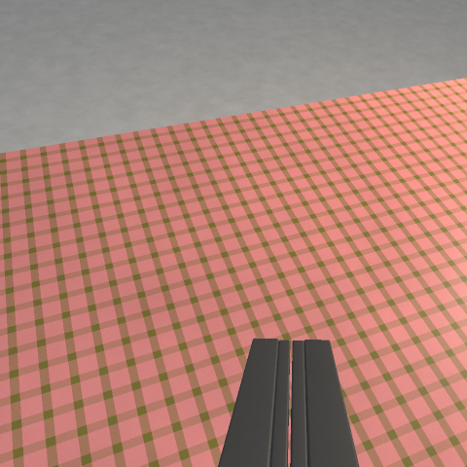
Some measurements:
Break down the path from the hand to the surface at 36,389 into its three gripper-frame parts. left by 4.5 in, down by 2.7 in, forward by 3.9 in
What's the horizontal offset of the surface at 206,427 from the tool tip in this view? left by 1.5 in
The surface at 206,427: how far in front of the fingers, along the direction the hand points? approximately 3.6 in
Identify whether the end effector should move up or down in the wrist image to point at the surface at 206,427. down
